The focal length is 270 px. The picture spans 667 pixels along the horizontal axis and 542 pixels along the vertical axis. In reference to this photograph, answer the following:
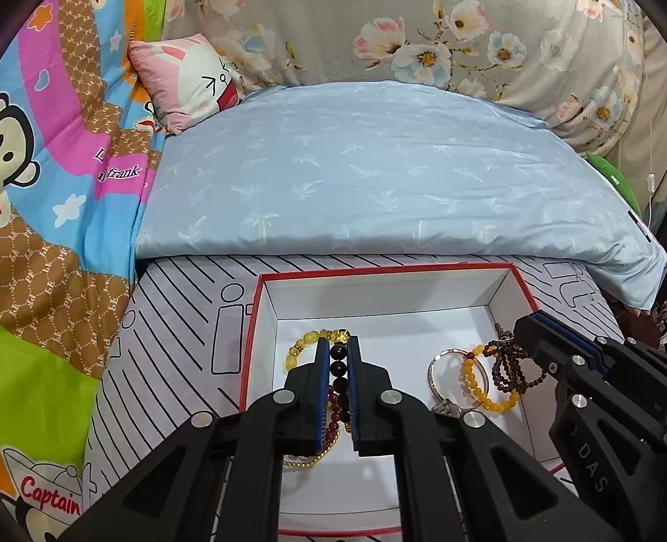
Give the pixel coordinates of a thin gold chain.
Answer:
(309, 462)

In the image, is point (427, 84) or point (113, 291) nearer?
point (113, 291)

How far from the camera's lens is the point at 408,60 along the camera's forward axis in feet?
2.338

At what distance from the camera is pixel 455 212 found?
0.309 metres

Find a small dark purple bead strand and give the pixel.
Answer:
(510, 367)

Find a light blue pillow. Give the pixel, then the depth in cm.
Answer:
(381, 166), 39.0 cm

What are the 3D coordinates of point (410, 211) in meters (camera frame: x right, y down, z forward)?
(0.092, -0.072, 0.309)

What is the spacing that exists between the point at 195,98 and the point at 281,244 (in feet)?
2.107

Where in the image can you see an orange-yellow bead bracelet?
(486, 391)

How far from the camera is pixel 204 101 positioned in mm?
608

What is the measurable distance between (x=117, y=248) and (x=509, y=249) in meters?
0.514

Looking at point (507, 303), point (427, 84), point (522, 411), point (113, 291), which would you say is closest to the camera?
point (522, 411)

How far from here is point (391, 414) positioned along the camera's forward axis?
0.229ft

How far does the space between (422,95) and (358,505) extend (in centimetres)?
102.0

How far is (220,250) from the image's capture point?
0.295m

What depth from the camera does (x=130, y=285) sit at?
0.284 meters

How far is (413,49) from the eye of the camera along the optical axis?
67.0 cm

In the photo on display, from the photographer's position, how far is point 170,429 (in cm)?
17.3

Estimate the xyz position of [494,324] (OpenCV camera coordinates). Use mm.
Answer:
(168, 55, 240)

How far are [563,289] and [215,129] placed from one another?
76.7 centimetres

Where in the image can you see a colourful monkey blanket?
(45, 201)

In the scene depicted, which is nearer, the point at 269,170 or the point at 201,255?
the point at 201,255

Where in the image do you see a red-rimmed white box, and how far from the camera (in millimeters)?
[521, 283], 198 millimeters
